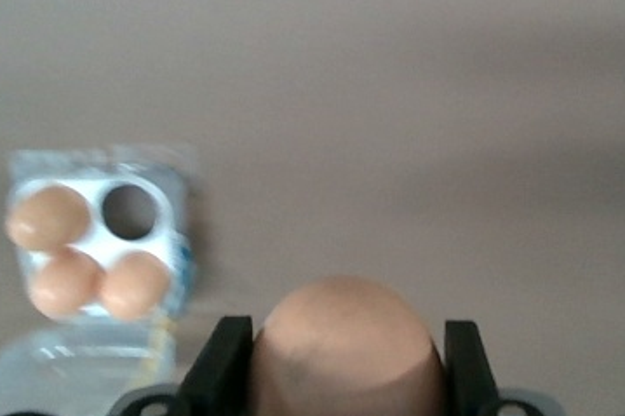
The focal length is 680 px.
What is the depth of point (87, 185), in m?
0.428
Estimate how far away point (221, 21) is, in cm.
42.0
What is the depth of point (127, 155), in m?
0.448
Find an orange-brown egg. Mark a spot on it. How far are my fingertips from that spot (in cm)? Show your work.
Where the fingertips would meet: pixel (351, 355), depth ≈ 16.4 cm
Orange-brown egg: pixel (68, 281), depth ≈ 42.1 cm
Ahead = object depth - fingertip depth = 42.1 - 16.4 = 25.7 cm
Right of the fingertips ≈ -19.5 cm
Down from the fingertips ≈ 4.8 cm
Total distance = √(ahead² + right² + down²) = √(25.7² + (-19.5)² + 4.8²) = 32.6 cm
